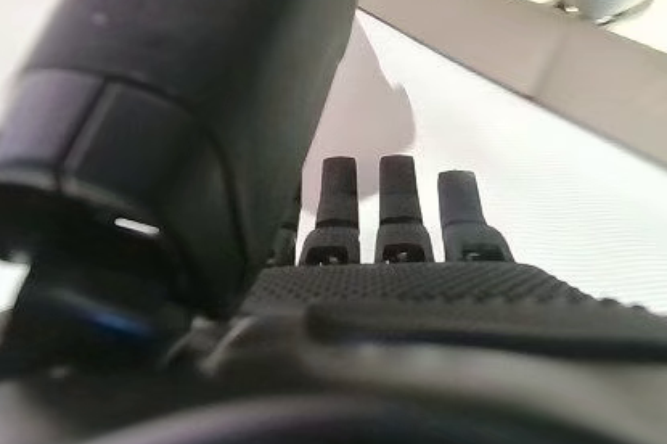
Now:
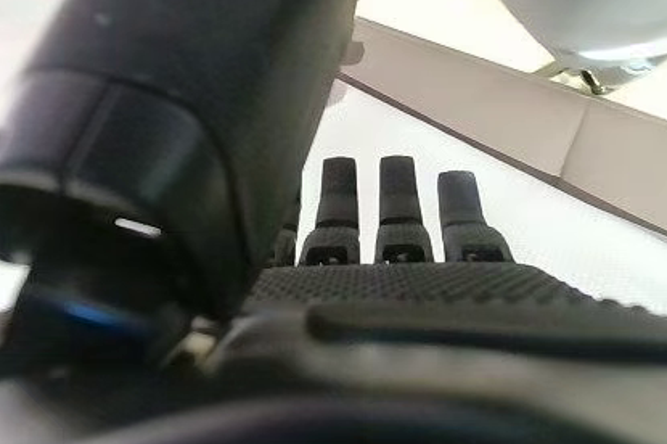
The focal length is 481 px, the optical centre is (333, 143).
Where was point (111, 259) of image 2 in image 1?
on the gripper
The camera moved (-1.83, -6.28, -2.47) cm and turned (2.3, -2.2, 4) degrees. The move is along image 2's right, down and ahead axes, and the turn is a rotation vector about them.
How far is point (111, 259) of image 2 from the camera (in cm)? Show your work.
In image 1: it moves with the camera, so can't triangulate
Depth by eye ≈ 5.3 cm
